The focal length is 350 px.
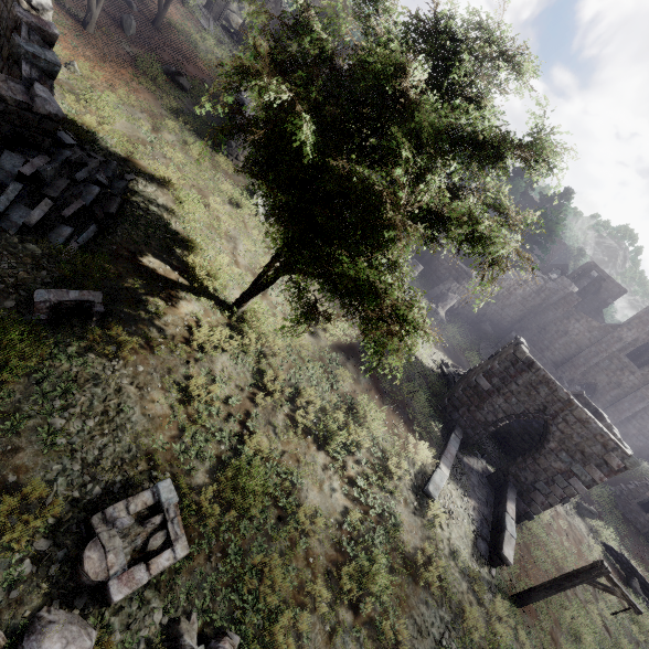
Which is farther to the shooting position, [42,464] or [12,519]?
[42,464]

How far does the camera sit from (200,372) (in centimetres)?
952

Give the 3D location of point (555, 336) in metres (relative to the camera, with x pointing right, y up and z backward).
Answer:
(20.96, -0.99, -32.89)

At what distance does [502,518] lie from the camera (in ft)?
46.5

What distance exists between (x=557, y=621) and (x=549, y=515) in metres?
5.92

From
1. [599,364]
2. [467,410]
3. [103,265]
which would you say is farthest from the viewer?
[599,364]

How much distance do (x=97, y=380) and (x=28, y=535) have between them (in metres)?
2.91

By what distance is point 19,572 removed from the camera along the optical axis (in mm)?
5176

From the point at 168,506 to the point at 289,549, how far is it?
3.33 meters

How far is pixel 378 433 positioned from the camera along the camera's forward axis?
12.6 m

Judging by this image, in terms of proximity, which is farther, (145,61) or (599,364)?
(599,364)

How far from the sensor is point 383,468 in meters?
11.9

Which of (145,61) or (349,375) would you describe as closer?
(349,375)

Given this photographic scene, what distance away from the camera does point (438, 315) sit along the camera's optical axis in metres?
29.0

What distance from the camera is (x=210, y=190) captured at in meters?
15.7

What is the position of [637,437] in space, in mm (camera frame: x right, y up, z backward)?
(26186, -9427, -30849)

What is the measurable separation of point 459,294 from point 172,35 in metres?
27.8

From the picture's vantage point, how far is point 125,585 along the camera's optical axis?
18.1ft

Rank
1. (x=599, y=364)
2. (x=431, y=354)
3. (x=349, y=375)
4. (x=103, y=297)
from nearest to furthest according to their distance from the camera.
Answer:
(x=103, y=297) → (x=349, y=375) → (x=431, y=354) → (x=599, y=364)

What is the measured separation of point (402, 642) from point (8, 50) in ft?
57.3

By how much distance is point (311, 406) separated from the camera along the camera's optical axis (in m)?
11.9

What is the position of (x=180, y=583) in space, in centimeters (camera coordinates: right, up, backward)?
(-262, -468, -647)

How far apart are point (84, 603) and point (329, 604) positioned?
5.24 meters
